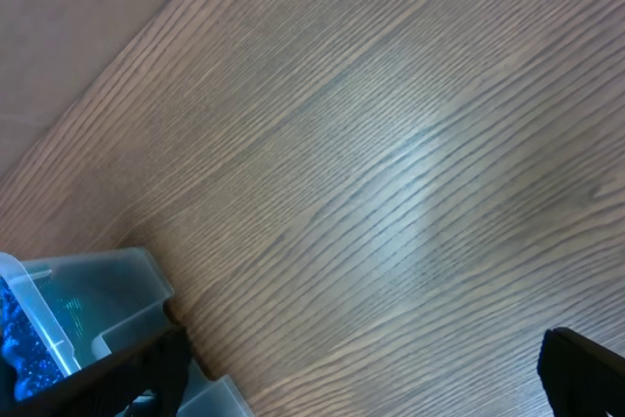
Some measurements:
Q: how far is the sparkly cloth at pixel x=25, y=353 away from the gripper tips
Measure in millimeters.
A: 355 millimeters.
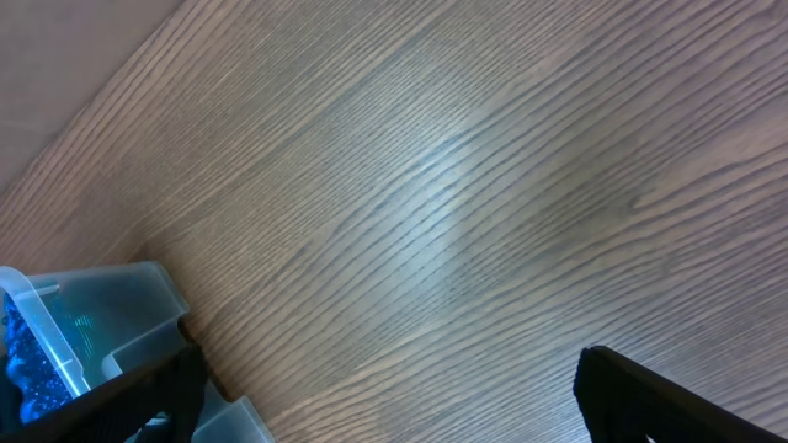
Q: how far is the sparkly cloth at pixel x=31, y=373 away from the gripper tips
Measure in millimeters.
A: 354 millimeters.
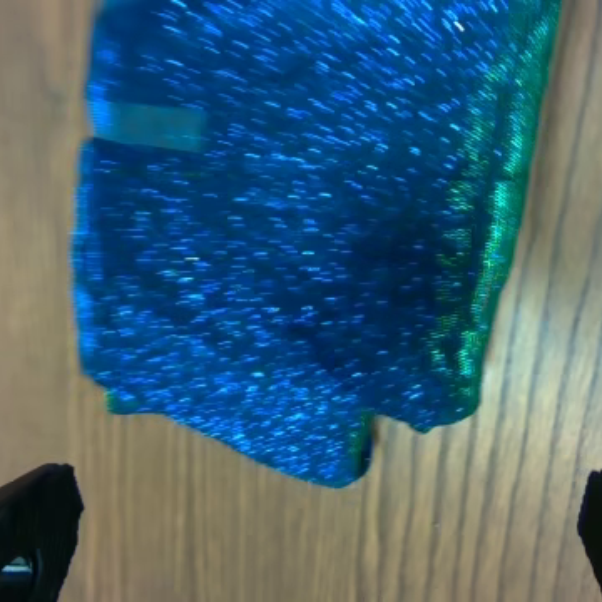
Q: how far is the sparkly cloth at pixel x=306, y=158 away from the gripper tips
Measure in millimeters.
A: 133 millimeters.
